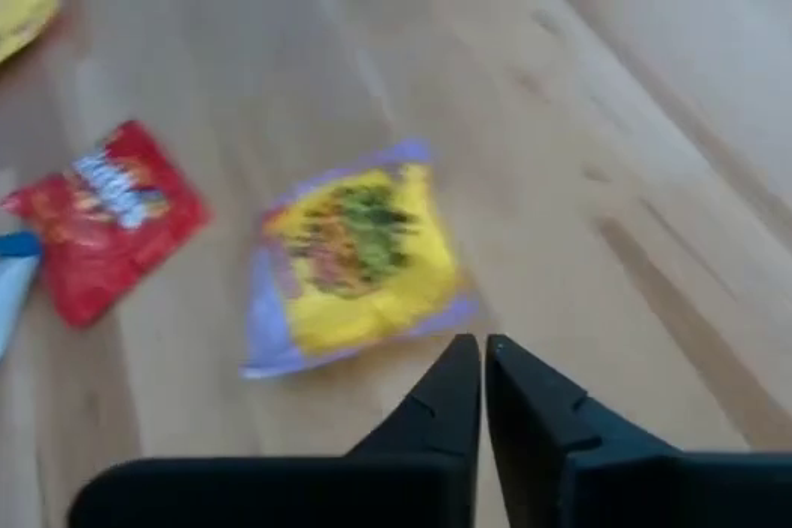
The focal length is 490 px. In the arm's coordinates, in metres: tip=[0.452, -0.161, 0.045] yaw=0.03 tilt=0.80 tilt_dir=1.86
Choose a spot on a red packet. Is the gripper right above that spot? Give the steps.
Red packet: at (100, 218)
Spot straight below the gripper: (513, 390)
Gap right in the image ≈ -0.169 m
Gap up in the image ≈ 0.076 m
Image right, in the arm's axes = (cos(yaw), sin(yaw)) = (cos(0.03), sin(0.03)) = (1.000, 0.030)
Image up, in the arm's axes = (-sin(yaw), cos(yaw)) = (-0.030, 1.000)
Move = gap right × image right + gap up × image up = -0.169 × (1.000, 0.030) + 0.076 × (-0.030, 1.000) = (-0.171, 0.071) m
Target = tip + move = (0.452, -0.161) + (-0.171, 0.071) = (0.281, -0.090) m
Distance to move = √((-0.171)² + 0.071²) = 0.185 m
Lined up (within 0.02 m)? 0.185 ≥ 0.02, so no
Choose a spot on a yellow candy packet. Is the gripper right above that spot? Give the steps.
Yellow candy packet: at (356, 257)
Spot straight below the gripper: (513, 390)
Gap right in the image ≈ -0.047 m
Gap up in the image ≈ 0.041 m
Image right, in the arm's axes = (cos(yaw), sin(yaw)) = (cos(0.03), sin(0.03)) = (1.000, 0.030)
Image up, in the arm's axes = (-sin(yaw), cos(yaw)) = (-0.030, 1.000)
Move = gap right × image right + gap up × image up = -0.047 × (1.000, 0.030) + 0.041 × (-0.030, 1.000) = (-0.048, 0.040) m
Target = tip + move = (0.452, -0.161) + (-0.048, 0.040) = (0.404, -0.121) m
Distance to move = √((-0.048)² + 0.040²) = 0.062 m
Lined up (within 0.02 m)? 0.062 ≥ 0.02, so no
